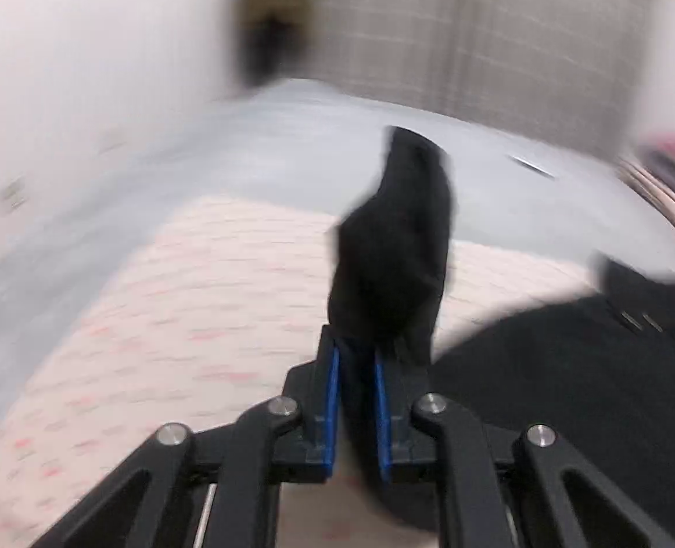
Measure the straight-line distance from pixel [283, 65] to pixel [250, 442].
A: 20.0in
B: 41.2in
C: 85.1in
C
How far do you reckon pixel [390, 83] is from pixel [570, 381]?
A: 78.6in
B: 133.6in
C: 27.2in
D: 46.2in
A
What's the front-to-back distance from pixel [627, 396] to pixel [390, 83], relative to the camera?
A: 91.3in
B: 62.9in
B
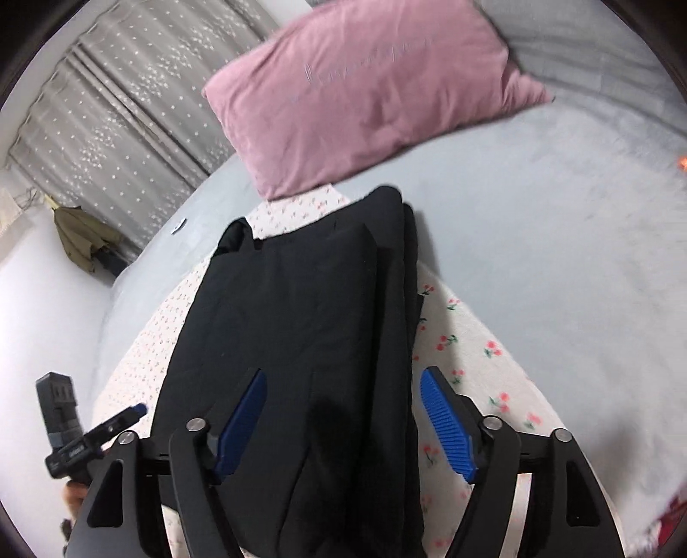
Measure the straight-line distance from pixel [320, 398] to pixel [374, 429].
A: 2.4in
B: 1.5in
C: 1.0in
B
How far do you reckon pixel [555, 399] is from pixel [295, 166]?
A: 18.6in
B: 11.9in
A
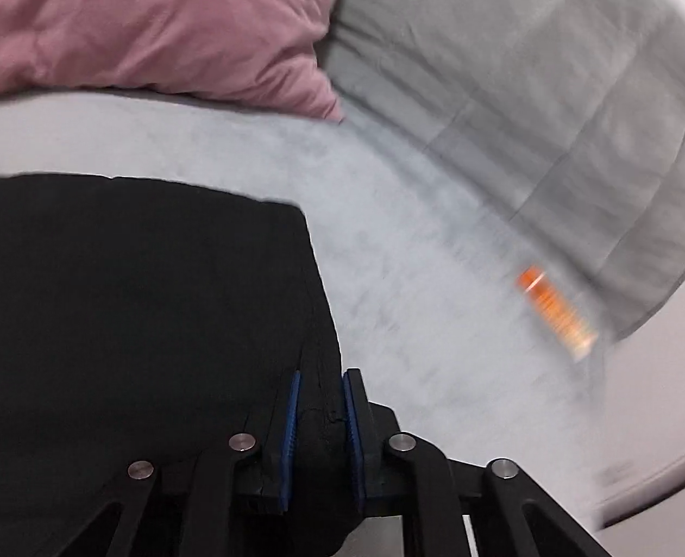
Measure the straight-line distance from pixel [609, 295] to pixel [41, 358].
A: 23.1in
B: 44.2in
A
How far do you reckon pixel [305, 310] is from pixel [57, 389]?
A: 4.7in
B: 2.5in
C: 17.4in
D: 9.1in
A
